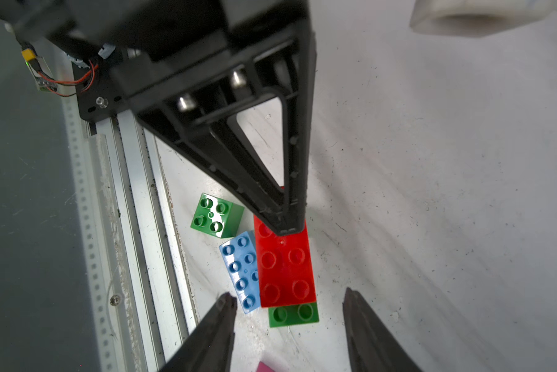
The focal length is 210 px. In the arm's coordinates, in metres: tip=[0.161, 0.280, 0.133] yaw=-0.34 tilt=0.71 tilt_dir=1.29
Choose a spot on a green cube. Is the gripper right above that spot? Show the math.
Green cube: pixel (217, 216)
Going straight down, the gripper lands at: (291, 294)
Gap right in the image ≈ -0.069 m
Gap up in the image ≈ 0.047 m
Image right, in the arm's axes = (cos(yaw), sin(yaw)) = (cos(-0.34), sin(-0.34)) = (0.943, -0.333)
Image up, in the arm's axes = (-sin(yaw), cos(yaw)) = (0.333, 0.943)
Move = gap right × image right + gap up × image up = -0.069 × (0.943, -0.333) + 0.047 × (0.333, 0.943) = (-0.049, 0.067) m
New position = tip + move = (0.161, 0.280) + (-0.049, 0.067) = (0.112, 0.347) m
Length of the move = √((-0.049)² + 0.067²) = 0.083 m
Lined up (within 0.02 m)? 0.083 ≥ 0.02, so no
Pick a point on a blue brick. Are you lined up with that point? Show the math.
Blue brick: pixel (238, 251)
Going straight down, the gripper lands at: (291, 294)
Gap right in the image ≈ -0.054 m
Gap up in the image ≈ 0.017 m
Image right, in the arm's axes = (cos(yaw), sin(yaw)) = (cos(-0.34), sin(-0.34)) = (0.943, -0.333)
Image up, in the arm's axes = (-sin(yaw), cos(yaw)) = (0.333, 0.943)
Move = gap right × image right + gap up × image up = -0.054 × (0.943, -0.333) + 0.017 × (0.333, 0.943) = (-0.045, 0.034) m
New position = tip + move = (0.161, 0.280) + (-0.045, 0.034) = (0.116, 0.314) m
Length of the move = √((-0.045)² + 0.034²) = 0.056 m
Lined up (within 0.02 m)? 0.056 ≥ 0.02, so no
